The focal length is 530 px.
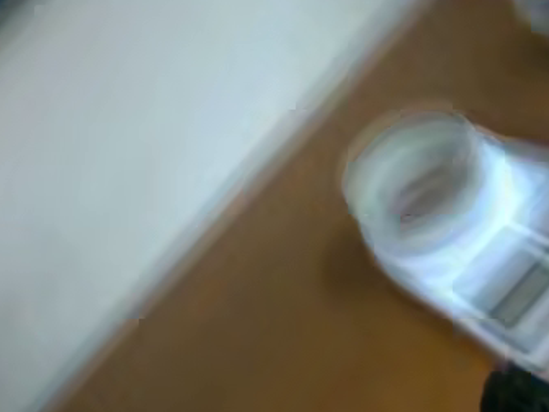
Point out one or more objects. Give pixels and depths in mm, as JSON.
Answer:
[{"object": "scale", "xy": [538, 268], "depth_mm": 402}]

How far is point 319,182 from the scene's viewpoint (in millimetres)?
690

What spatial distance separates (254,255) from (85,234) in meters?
0.241

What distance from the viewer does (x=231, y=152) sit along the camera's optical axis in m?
0.792

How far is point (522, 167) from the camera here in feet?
1.531

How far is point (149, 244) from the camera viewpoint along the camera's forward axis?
76.7 cm

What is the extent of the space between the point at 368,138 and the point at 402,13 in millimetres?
297

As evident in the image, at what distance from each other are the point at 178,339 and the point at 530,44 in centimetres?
53.7

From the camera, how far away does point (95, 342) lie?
0.765 m

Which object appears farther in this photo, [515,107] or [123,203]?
[123,203]

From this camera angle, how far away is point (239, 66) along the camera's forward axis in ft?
2.513

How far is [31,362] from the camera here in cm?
72.9

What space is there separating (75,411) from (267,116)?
491 mm

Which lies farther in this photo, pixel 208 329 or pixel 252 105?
pixel 252 105

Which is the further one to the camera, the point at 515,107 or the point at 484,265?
the point at 515,107

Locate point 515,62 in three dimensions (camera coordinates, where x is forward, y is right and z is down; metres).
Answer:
(0.607, 0.270, -0.161)

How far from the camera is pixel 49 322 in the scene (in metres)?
0.728

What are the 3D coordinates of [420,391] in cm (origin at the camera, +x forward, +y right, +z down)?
(41.7, 11.2, 14.3)
